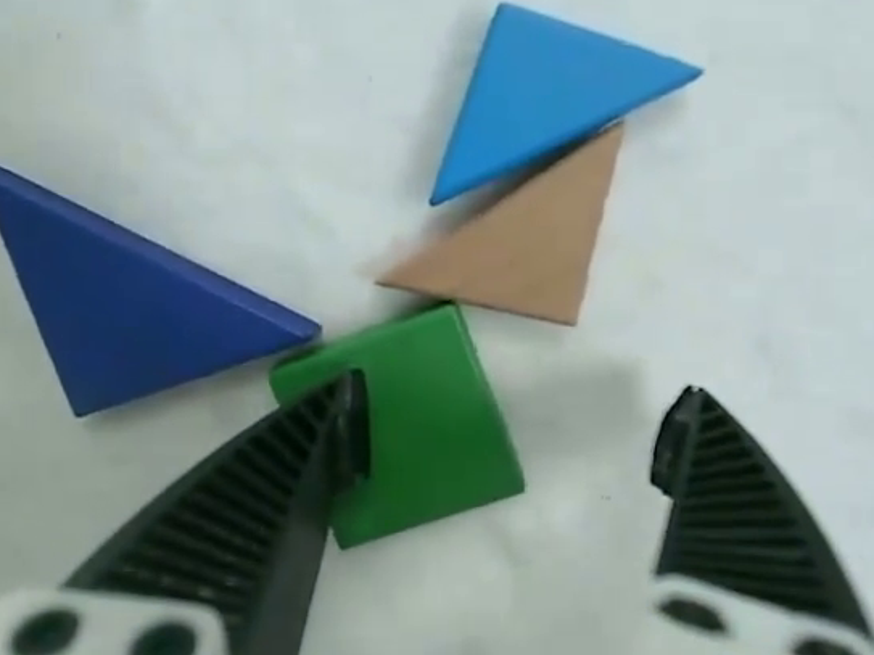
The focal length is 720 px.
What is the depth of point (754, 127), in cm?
11.9
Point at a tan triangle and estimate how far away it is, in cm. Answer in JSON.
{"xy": [527, 251], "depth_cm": 11.9}
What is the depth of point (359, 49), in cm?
12.5
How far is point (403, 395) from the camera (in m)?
0.124
